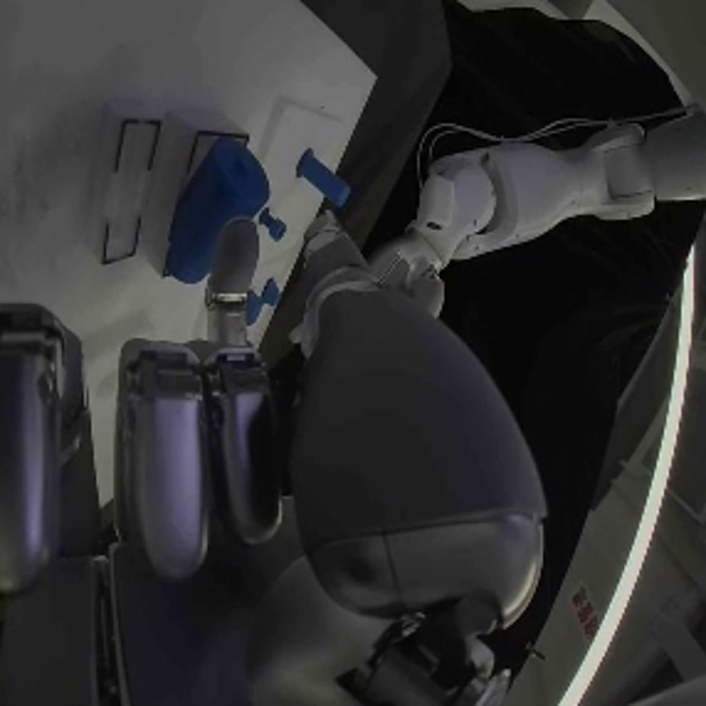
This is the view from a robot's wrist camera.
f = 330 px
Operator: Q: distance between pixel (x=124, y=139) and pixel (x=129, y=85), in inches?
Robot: 0.7
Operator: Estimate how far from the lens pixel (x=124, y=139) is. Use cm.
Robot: 9.2
